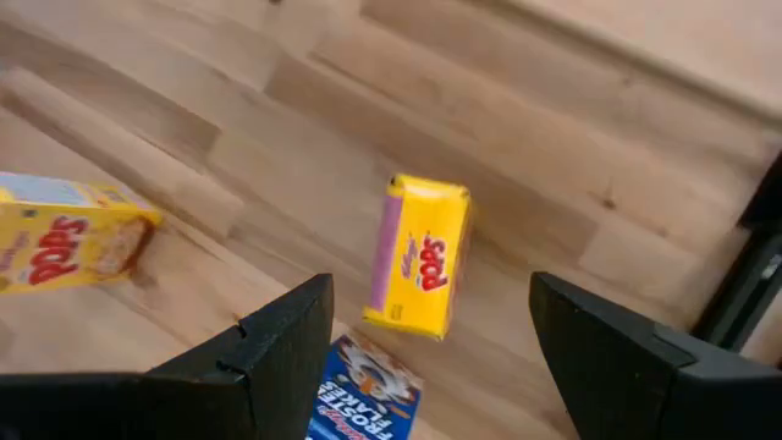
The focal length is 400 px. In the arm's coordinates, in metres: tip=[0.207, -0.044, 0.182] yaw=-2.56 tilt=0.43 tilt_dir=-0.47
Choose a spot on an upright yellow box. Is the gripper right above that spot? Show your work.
Upright yellow box: pixel (420, 256)
Going straight down, the gripper lands at: (459, 262)
Gap right in the image ≈ -0.017 m
Gap up in the image ≈ 0.003 m
Image right, in the arm's axes = (cos(yaw), sin(yaw)) = (cos(-2.56), sin(-2.56)) = (-0.836, -0.549)
Image up, in the arm's axes = (-sin(yaw), cos(yaw)) = (0.549, -0.836)
Move = gap right · image right + gap up · image up = -0.017 · (-0.836, -0.549) + 0.003 · (0.549, -0.836) = (0.016, 0.007) m
Goal = tip + move = (0.207, -0.044) + (0.016, 0.007) = (0.223, -0.037) m
Length of the move = √(0.016² + 0.007²) = 0.017 m
Lined up (within 0.02 m)? 0.017 < 0.02, so yes
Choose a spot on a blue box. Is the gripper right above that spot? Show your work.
Blue box: pixel (372, 397)
Going straight down, the gripper lands at: (459, 262)
Gap right in the image ≈ -0.057 m
Gap up in the image ≈ -0.091 m
Image right, in the arm's axes = (cos(yaw), sin(yaw)) = (cos(-2.56), sin(-2.56)) = (-0.836, -0.549)
Image up, in the arm's axes = (-sin(yaw), cos(yaw)) = (0.549, -0.836)
Move = gap right · image right + gap up · image up = -0.057 · (-0.836, -0.549) + (-0.091) · (0.549, -0.836) = (-0.002, 0.107) m
Goal = tip + move = (0.207, -0.044) + (-0.002, 0.107) = (0.205, 0.063) m
Length of the move = √((-0.002)² + 0.107²) = 0.107 m
Lined up (within 0.02 m)? 0.107 ≥ 0.02, so no
